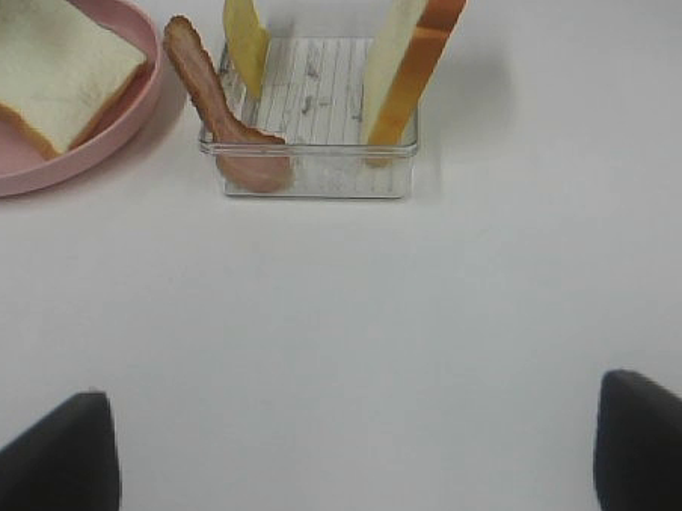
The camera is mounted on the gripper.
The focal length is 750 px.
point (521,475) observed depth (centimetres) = 36.2
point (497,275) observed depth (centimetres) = 43.6
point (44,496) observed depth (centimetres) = 9.4
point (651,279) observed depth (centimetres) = 43.0
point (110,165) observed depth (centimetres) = 50.7
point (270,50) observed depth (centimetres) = 57.9
